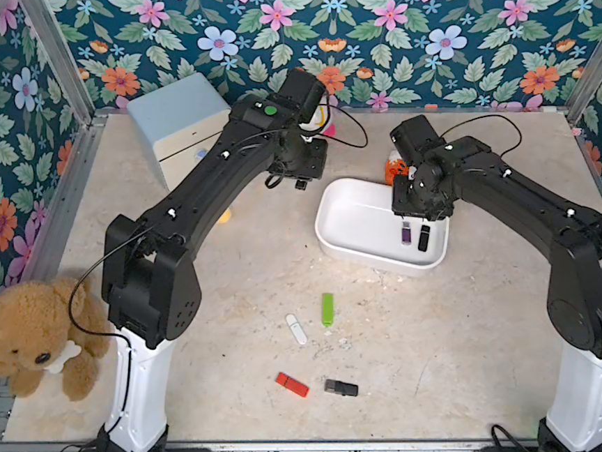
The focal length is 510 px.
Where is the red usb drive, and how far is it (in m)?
(297, 387), 0.836 m
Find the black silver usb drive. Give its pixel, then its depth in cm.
(335, 386), 83.2 cm
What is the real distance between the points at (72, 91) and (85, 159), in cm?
16.6
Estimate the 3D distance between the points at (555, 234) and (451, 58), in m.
0.692
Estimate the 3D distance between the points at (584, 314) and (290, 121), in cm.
38.6
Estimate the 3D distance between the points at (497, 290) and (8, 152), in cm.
96.1
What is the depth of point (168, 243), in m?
0.514
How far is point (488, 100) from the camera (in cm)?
125.5
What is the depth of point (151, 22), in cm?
108.1
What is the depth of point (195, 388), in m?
0.840
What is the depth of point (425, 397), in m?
0.828
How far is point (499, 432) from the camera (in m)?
0.779
